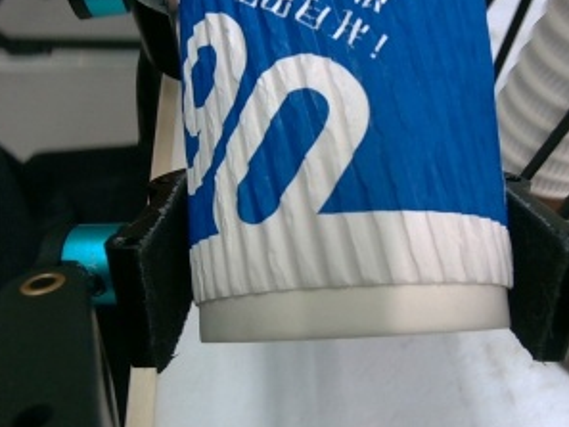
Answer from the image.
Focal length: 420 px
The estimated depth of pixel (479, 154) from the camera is 7.5 centimeters.
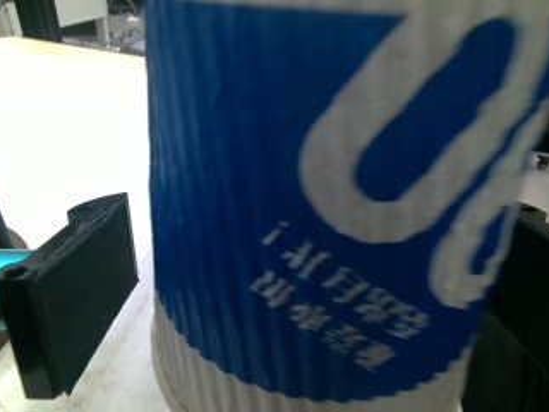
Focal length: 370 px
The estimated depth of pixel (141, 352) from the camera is 16.2 centimeters.
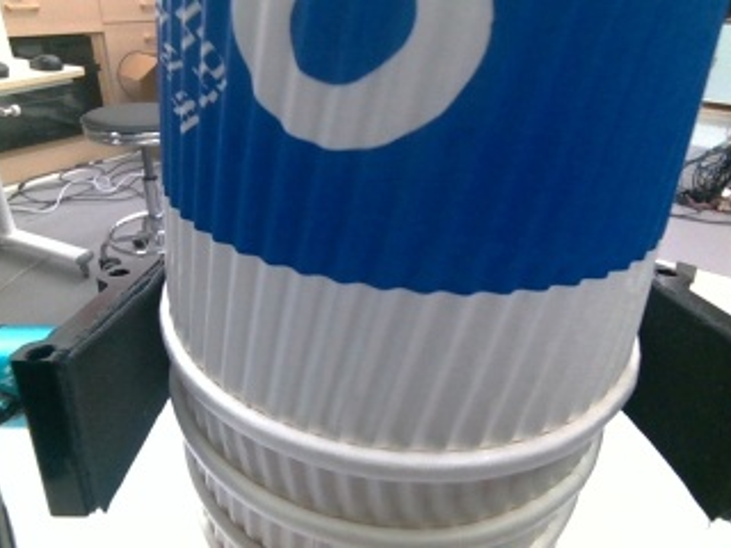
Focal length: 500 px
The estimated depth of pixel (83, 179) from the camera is 227.1 centimeters.
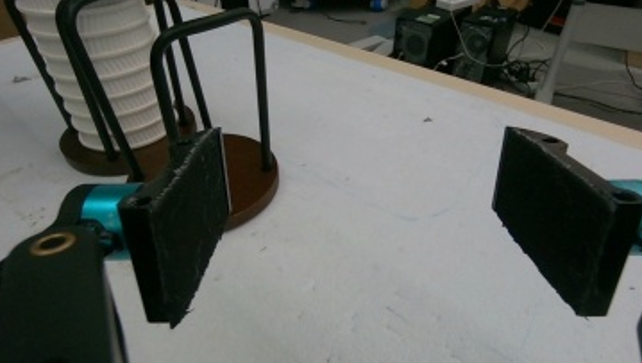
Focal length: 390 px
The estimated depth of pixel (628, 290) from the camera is 21.6 centimeters.
